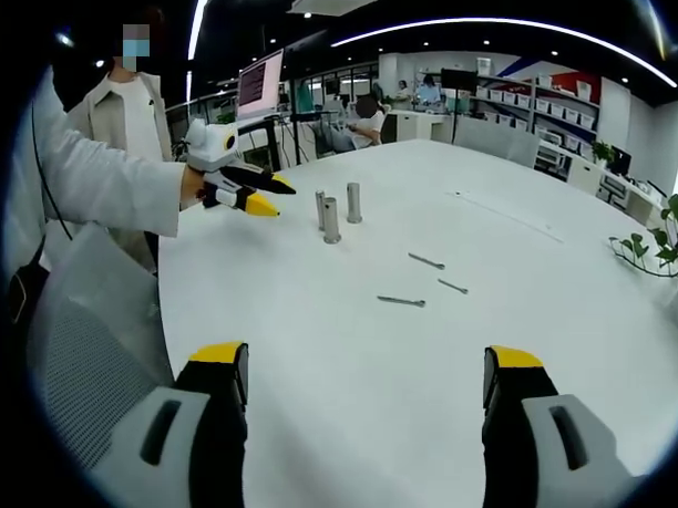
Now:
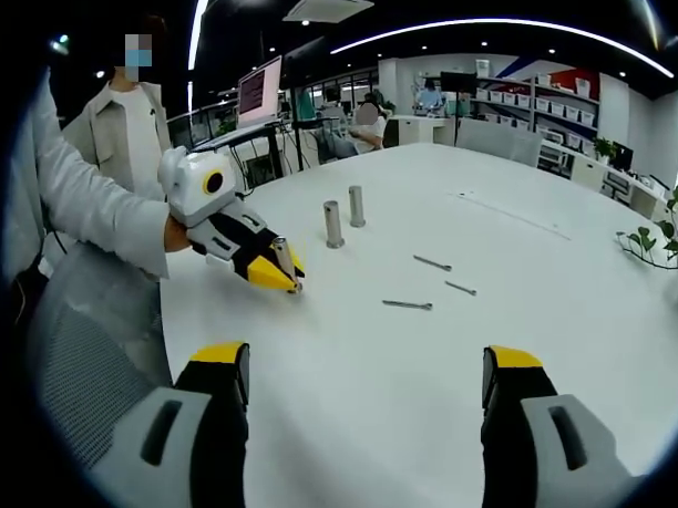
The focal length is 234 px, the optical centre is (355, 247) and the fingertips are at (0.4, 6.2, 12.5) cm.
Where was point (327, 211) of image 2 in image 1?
[325, 208]
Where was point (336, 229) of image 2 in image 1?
[333, 225]
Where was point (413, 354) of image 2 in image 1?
[406, 349]
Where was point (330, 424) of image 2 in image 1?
[325, 418]
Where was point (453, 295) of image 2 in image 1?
[445, 293]
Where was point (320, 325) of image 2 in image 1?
[315, 320]
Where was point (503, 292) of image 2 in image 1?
[495, 292]
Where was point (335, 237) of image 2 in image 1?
[332, 232]
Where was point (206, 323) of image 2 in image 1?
[205, 316]
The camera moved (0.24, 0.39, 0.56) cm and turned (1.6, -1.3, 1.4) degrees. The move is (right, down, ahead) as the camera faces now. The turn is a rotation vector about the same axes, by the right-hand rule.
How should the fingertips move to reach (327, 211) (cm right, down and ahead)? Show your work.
Same point in image 1: (325, 208)
Lens distortion: small
With the camera's turn undone = (325, 208) rotated by (-1.6, 1.3, -1.4) degrees = (330, 215)
Disparity in y = 215 - 211 = 4 px, too small to triangulate
Estimated depth ≈ 30.6 cm
Right of the camera = (x - centre x) · depth / focal length = (327 - 355) · 30.6 / 234 = -3.7 cm
Down from the camera = (y - centre y) · depth / focal length = (211 - 247) · 30.6 / 234 = -4.7 cm
Offset = (right, down, depth) - fingertips = (-3.7, -4.7, 30.6) - (0.4, 6.2, 12.5) = (-4.1, -10.9, 18.1) cm
Between the fingers? no
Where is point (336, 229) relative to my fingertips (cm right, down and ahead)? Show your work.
Same point in image 1: (333, 225)
Lens distortion: small
With the camera's turn undone = (333, 225) rotated by (-1.6, 1.3, -1.4) degrees = (338, 232)
Disparity in y = 232 - 229 = 3 px, too small to triangulate
Estimated depth ≈ 32.1 cm
Right of the camera = (x - centre x) · depth / focal length = (336 - 355) · 32.1 / 234 = -2.6 cm
Down from the camera = (y - centre y) · depth / focal length = (229 - 247) · 32.1 / 234 = -2.5 cm
Offset = (right, down, depth) - fingertips = (-2.6, -2.5, 32.1) - (0.4, 6.2, 12.5) = (-3.0, -8.7, 19.6) cm
Between the fingers? no
